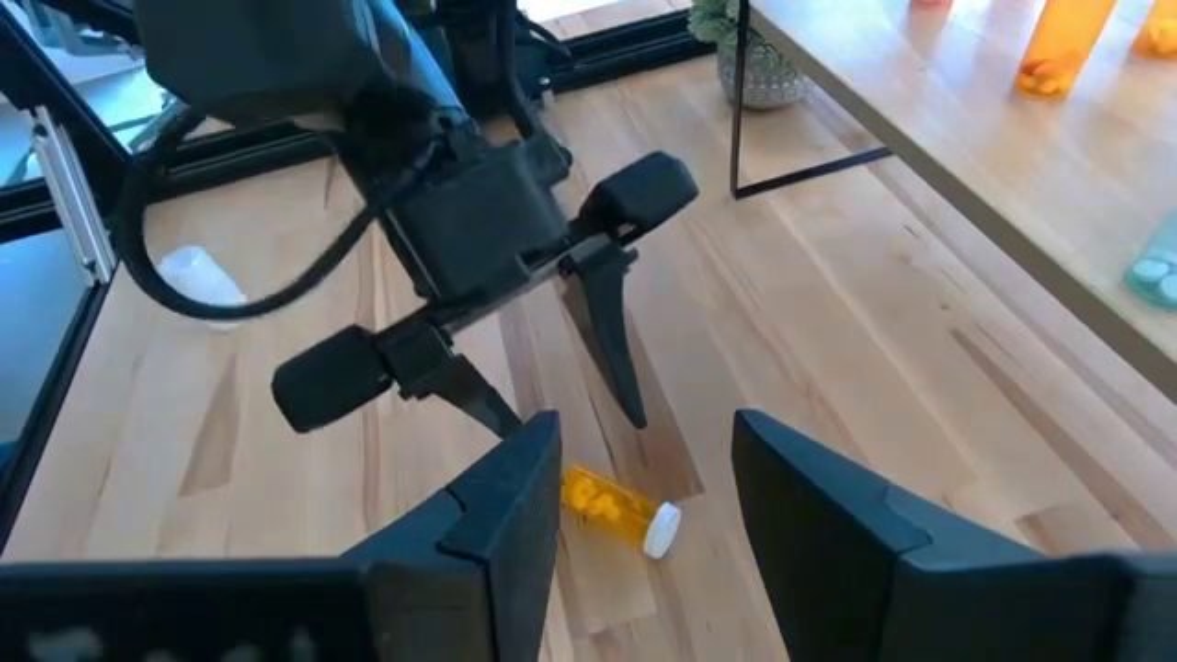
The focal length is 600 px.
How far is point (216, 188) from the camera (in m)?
0.580
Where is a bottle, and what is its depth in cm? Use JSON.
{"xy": [611, 506], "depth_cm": 31.0}
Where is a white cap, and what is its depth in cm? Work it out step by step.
Location: (664, 526)
Opposite edges: (649, 556), (674, 505)
Apparent span = √((674 − 649)² + (556 − 505)²) = 57 px
Physical span ≈ 2.8 cm
Depth = focal length × physical span ÷ apparent span = 600 × 2.8 ÷ 57 = 29.5 cm
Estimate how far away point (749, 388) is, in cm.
35.7
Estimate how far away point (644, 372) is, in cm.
37.4
